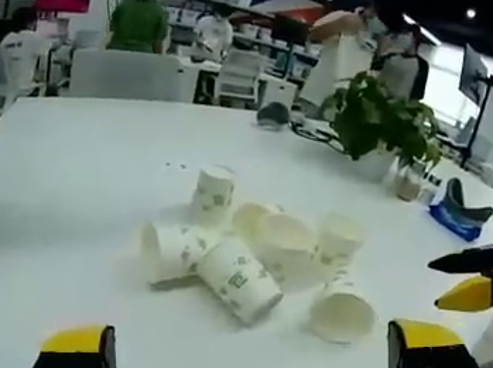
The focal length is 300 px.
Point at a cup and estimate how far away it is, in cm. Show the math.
Position in the image: (229, 270)
Opposite edges: (211, 248), (268, 311)
Apparent size = sqrt((268 - 211)**2 + (311 - 248)**2) = 85 px
Physical size ~ 9.7 cm
Depth = focal length * physical size / apparent size = 300 * 9.7 / 85 = 34.2 cm
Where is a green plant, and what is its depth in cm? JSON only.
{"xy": [373, 119], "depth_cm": 76.7}
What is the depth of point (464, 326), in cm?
36.6
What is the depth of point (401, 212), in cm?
72.6
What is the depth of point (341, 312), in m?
0.326
